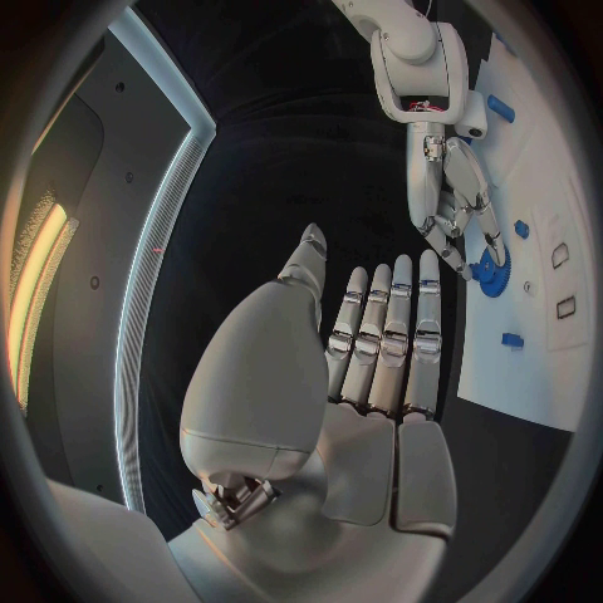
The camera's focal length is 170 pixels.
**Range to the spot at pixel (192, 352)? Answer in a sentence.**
It's roughly 78.2 cm from the lens.

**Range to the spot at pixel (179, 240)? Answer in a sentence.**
It's roughly 101.6 cm from the lens.

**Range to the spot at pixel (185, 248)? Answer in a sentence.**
It's roughly 97.3 cm from the lens.

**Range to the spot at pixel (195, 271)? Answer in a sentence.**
It's roughly 89.4 cm from the lens.

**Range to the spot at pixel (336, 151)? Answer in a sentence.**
It's roughly 81.9 cm from the lens.

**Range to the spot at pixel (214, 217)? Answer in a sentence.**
It's roughly 94.8 cm from the lens.

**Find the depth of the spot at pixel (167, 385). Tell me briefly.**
Around 79.0 cm.

